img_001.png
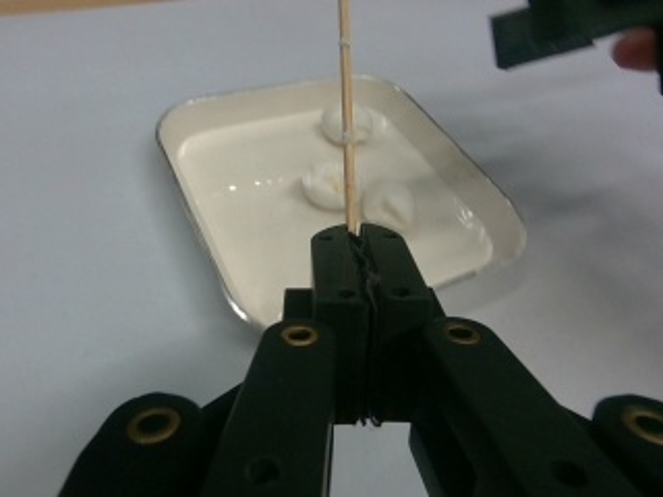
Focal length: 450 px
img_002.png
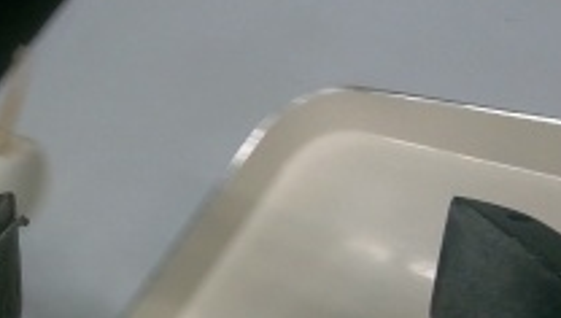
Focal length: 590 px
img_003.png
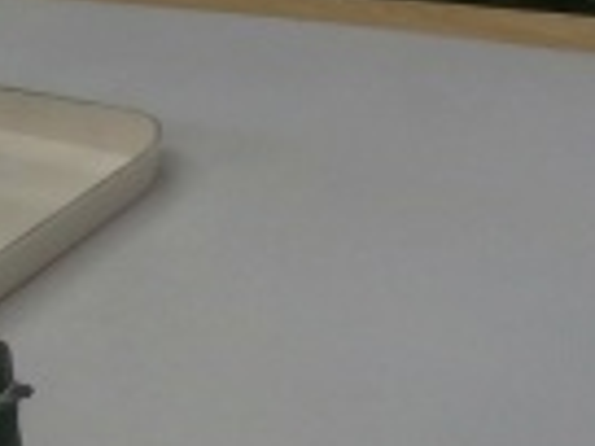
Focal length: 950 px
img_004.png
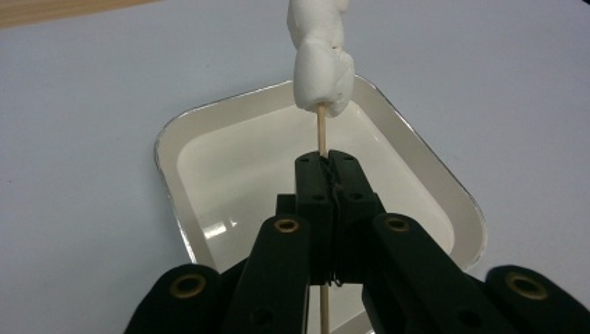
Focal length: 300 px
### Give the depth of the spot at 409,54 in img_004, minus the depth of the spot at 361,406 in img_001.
18 cm

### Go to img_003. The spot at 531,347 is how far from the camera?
roughly 26 cm

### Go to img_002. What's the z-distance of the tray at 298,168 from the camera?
roughly 24 cm

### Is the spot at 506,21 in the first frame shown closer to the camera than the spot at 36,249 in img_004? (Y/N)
N

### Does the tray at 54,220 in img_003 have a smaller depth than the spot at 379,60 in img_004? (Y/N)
N

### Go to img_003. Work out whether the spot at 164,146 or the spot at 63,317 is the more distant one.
the spot at 164,146

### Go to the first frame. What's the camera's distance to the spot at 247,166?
roughly 23 cm

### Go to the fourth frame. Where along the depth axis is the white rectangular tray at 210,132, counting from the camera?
roughly 19 cm

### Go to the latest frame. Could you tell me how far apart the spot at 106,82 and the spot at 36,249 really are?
roughly 12 cm

